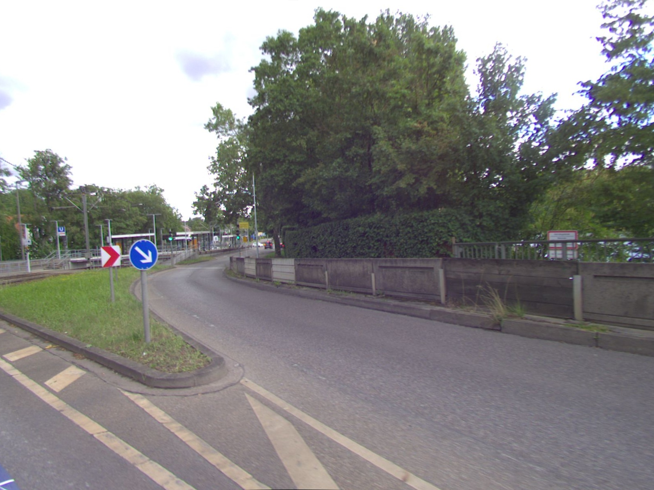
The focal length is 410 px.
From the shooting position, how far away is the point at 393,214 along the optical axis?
538 inches

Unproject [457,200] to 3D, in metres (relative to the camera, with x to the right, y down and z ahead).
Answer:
(3.27, -1.09, 10.55)

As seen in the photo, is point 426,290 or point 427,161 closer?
point 426,290

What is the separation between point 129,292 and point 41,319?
7017 millimetres

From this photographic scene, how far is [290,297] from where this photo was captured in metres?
13.0

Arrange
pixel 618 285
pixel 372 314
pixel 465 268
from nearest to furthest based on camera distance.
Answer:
pixel 618 285
pixel 465 268
pixel 372 314

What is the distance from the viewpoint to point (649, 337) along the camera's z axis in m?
5.66

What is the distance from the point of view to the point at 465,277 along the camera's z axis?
26.5 ft

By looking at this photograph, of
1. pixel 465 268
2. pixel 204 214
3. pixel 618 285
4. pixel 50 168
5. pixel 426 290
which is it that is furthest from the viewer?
pixel 50 168

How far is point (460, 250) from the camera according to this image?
32.5 ft

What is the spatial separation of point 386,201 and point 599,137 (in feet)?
18.3

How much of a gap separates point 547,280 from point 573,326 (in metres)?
0.79

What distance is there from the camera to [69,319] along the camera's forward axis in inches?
330

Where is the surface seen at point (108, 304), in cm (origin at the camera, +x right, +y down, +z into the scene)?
(-557, 148, 1001)

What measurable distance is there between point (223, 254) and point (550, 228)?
67.8 m

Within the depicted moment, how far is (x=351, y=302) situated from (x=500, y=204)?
426 centimetres

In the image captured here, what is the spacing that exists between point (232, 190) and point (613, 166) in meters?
29.5

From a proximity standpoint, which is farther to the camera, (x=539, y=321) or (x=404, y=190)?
(x=404, y=190)

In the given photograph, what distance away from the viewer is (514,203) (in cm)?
1023

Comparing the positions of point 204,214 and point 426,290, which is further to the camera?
point 204,214

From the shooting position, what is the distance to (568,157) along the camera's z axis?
965cm

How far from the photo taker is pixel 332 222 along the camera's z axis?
16662 mm

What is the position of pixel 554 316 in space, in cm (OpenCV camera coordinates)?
(361, 110, 680)
